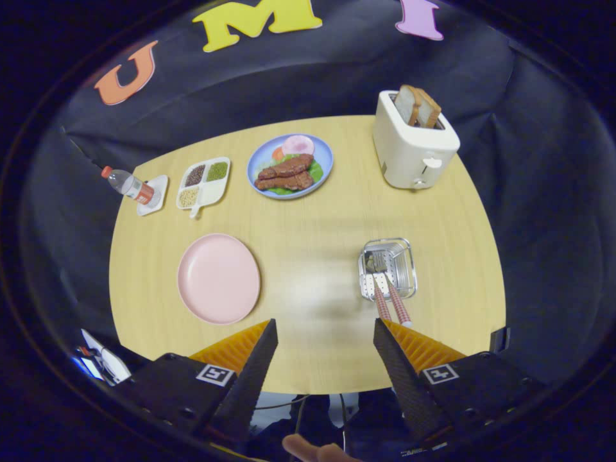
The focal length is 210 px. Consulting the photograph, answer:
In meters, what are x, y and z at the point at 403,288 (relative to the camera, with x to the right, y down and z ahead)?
(0.170, 0.119, 0.331)

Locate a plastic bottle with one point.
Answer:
(128, 184)

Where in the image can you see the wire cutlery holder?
[387,267]

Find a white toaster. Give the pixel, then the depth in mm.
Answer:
(412, 144), 277 mm

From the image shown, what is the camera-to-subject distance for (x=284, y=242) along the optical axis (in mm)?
423

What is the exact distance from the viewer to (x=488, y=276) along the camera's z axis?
0.318 m

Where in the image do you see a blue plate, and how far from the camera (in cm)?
(290,166), 43.7 cm

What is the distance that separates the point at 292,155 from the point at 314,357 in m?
0.511

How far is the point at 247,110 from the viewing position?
22.04 inches

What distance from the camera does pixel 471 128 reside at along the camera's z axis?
0.525 meters

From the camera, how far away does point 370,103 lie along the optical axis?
55.2cm

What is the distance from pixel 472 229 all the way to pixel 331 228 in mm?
334

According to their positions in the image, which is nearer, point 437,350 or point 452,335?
point 437,350

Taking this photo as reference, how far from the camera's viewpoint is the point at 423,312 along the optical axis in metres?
0.322

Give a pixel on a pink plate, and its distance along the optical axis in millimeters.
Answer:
[219, 278], 406 millimeters

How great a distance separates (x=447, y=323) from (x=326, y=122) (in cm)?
66.7

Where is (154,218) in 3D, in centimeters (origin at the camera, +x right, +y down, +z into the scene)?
(-47.7, -4.7, 50.6)

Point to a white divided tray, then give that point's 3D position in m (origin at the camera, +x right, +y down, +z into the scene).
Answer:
[204,182], at (-0.280, -0.148, 0.491)

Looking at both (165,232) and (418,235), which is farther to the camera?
(165,232)

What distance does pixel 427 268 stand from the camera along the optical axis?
0.356 meters

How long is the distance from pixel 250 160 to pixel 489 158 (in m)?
0.896

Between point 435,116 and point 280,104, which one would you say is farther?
point 280,104

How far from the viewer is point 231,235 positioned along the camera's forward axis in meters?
0.447
